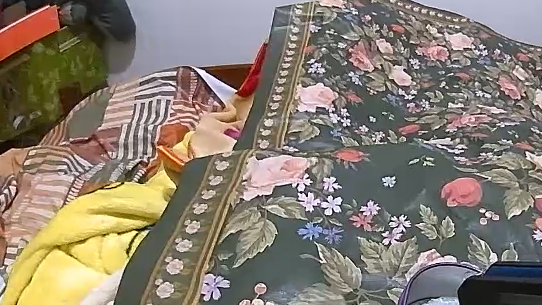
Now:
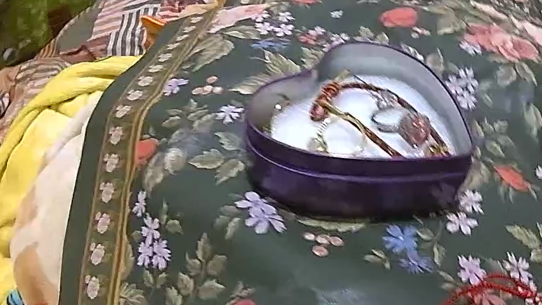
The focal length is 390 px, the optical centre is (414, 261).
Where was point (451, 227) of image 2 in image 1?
out of view
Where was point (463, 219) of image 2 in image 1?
out of view
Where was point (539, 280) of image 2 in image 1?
out of view
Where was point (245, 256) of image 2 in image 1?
out of view
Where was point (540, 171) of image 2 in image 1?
out of view
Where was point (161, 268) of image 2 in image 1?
out of view
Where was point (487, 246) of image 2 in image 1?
out of view
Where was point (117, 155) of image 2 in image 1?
out of view
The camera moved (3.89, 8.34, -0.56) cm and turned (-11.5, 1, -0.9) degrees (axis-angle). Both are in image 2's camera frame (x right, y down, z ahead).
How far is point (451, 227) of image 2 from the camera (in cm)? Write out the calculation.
In image 1: out of view, so can't triangulate
Estimated depth ≈ 17.2 cm
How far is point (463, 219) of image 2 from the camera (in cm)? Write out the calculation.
In image 1: out of view, so can't triangulate
Estimated depth ≈ 17.7 cm
